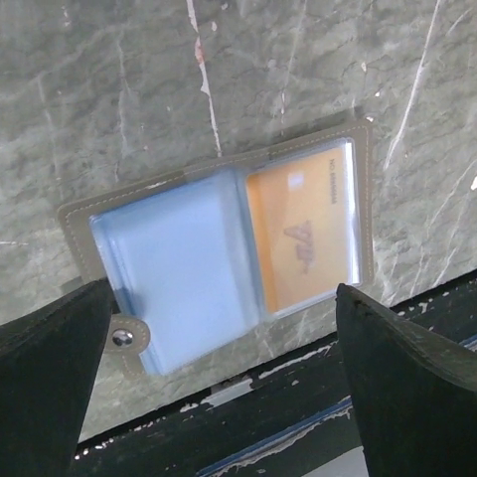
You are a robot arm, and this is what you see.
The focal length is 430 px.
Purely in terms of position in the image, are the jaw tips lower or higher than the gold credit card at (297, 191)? The jaw tips are lower in the image.
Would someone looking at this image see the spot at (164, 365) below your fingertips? Yes.
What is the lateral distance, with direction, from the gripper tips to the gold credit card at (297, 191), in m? I'd say 0.035m to the right.
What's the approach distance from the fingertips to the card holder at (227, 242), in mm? I'd say 53mm.
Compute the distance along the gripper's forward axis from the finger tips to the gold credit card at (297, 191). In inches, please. 3.0in from the fingertips.
